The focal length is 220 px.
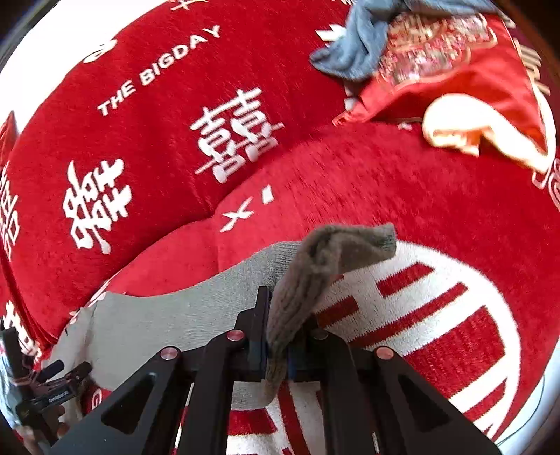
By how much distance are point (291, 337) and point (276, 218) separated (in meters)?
0.192

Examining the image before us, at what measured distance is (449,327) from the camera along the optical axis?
0.088 meters

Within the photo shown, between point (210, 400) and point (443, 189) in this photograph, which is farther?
point (443, 189)

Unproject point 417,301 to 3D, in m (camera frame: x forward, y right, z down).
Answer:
(0.110, 0.089, 0.039)

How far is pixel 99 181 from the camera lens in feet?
1.022

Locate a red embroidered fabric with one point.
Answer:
(455, 77)

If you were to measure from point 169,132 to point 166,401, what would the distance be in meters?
0.420

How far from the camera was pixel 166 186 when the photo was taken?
0.367 metres

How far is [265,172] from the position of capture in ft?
1.293

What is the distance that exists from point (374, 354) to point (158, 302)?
0.220 m

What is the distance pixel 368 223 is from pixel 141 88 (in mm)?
474

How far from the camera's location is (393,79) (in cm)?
23.4

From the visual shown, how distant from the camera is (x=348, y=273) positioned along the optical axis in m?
0.148

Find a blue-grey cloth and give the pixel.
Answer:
[357, 46]

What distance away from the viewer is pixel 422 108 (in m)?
0.220

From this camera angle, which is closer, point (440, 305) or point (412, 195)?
point (440, 305)

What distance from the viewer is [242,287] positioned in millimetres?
149

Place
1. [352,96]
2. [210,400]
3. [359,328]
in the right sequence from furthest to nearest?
[352,96] → [359,328] → [210,400]

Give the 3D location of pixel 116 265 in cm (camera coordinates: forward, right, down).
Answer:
(38.9, -35.8, 6.0)
